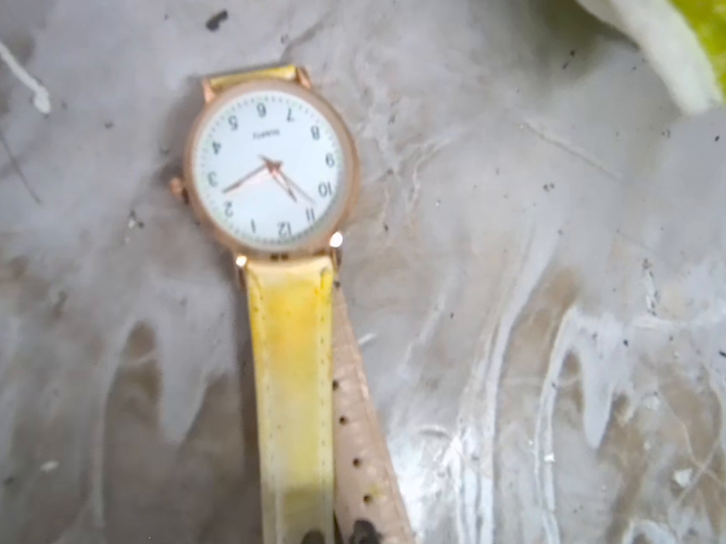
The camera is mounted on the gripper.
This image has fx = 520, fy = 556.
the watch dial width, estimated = 3 centimeters
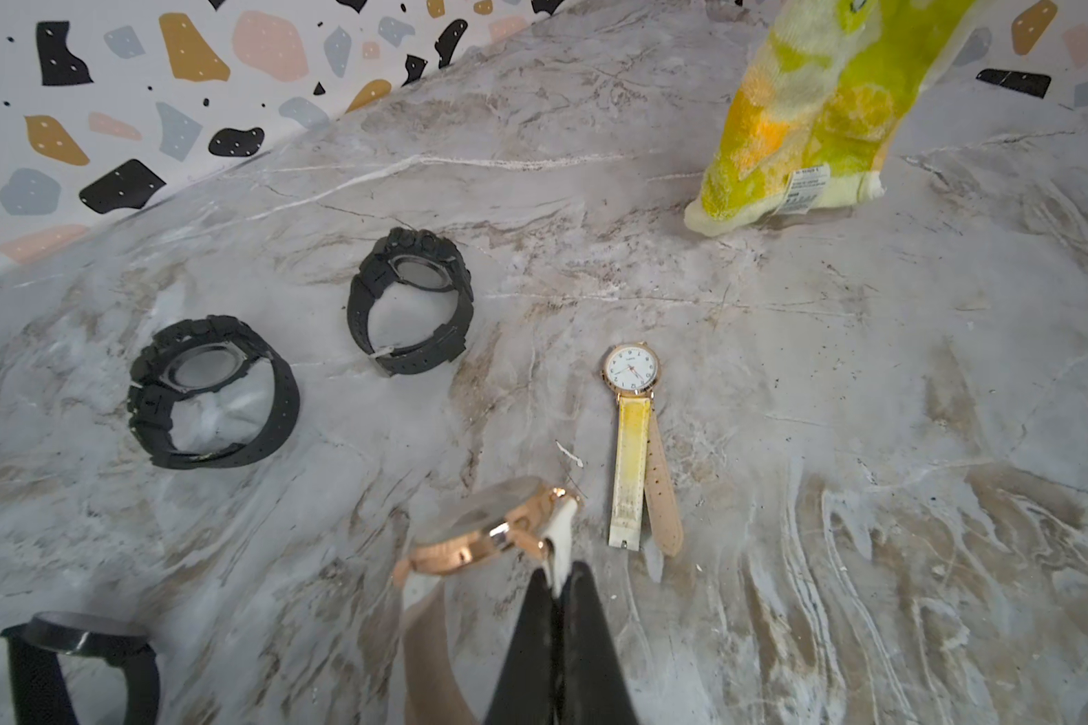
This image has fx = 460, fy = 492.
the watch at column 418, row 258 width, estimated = 8 centimeters
